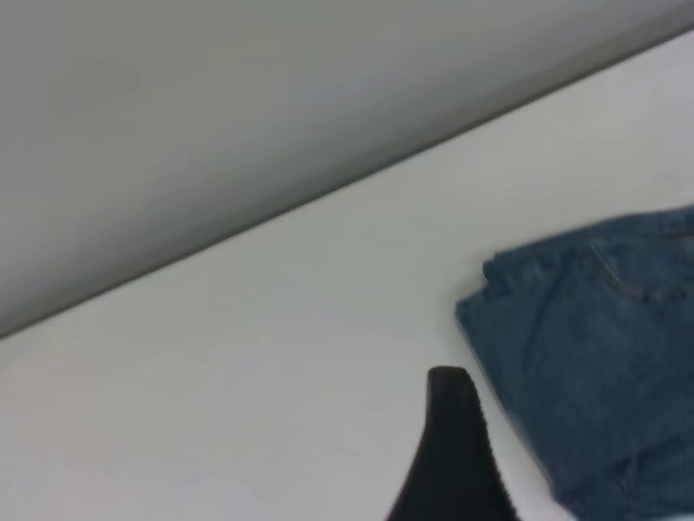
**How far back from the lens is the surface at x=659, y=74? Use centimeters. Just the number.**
73.2

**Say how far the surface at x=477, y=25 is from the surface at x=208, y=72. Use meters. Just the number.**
0.284

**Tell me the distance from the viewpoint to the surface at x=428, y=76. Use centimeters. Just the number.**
72.5

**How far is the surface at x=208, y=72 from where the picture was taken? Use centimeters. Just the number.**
58.6

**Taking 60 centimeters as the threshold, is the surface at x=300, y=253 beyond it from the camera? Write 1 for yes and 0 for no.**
1

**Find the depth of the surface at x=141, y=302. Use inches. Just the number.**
28.3

